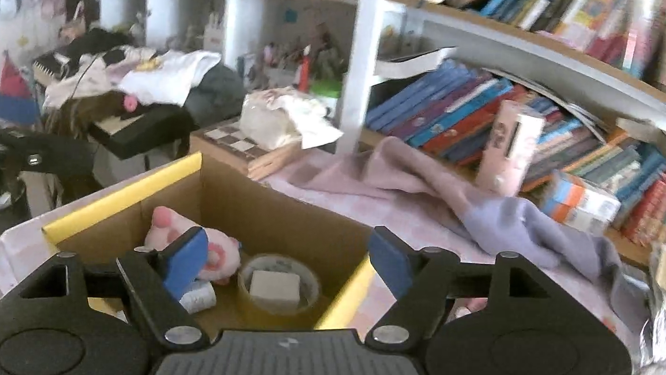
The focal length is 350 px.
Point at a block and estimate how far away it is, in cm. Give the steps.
Position in the image: (274, 285)
Edges: (249, 287), (299, 291)
Span in pixels = sqrt((299 - 249)**2 + (291 - 287)**2) = 50 px
Physical span ~ 5.1 cm
Distance from the camera = focal length * physical span / span in pixels = 350 * 5.1 / 50 = 35.7 cm
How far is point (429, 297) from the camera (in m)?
0.067
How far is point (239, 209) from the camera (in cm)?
40.3
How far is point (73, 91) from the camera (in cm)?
74.6
